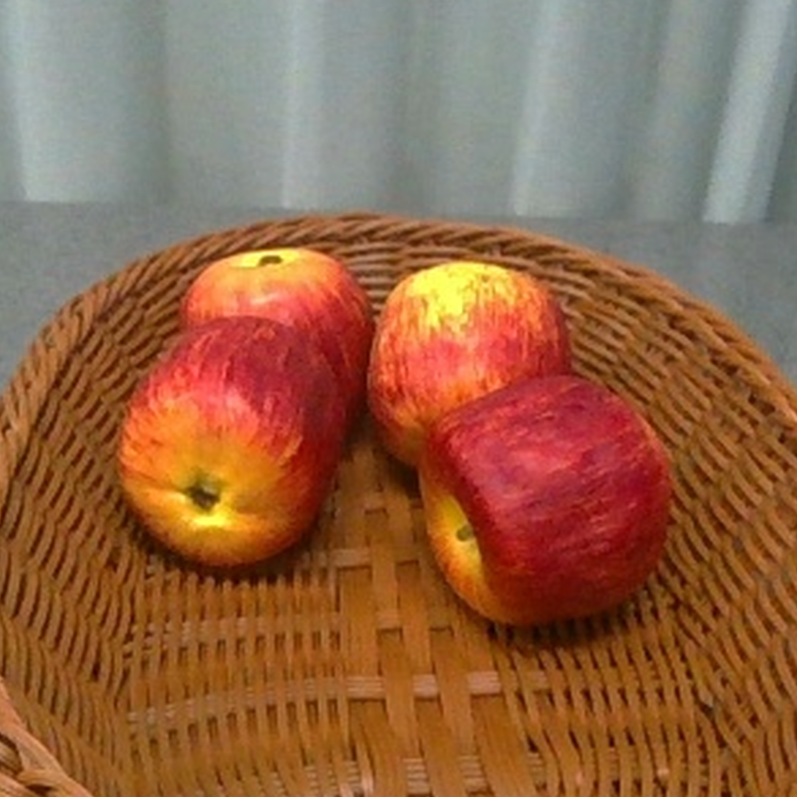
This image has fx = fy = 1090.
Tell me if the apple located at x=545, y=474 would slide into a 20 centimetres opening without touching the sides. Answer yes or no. Yes
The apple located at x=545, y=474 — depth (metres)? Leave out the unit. 0.284
